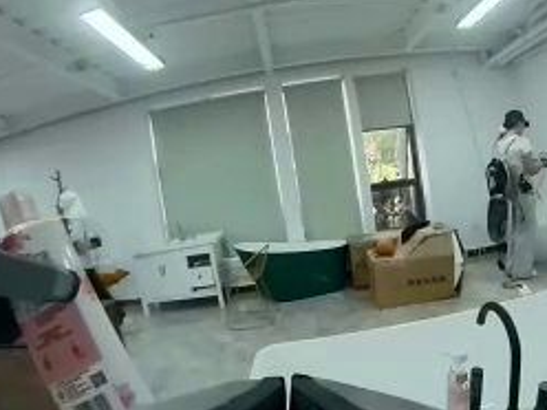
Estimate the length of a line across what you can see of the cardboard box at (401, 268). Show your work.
Actual size ≈ 81.4 cm
Opposite edges: (369, 271), (455, 264)
Apparent size = sqrt((455 - 369)^2 + (271 - 264)^2) = 86 px
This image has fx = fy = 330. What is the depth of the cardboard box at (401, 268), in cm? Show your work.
Depth = focal length * actual size / apparent size = 330 * 81.4 / 86 = 312.3 cm
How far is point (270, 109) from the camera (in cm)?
421.1
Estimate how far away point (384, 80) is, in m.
4.288
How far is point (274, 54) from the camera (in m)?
3.870
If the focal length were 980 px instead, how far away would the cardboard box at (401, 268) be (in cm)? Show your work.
Depth = focal length * actual size / apparent size = 980 * 81.4 / 86 = 927.6 cm
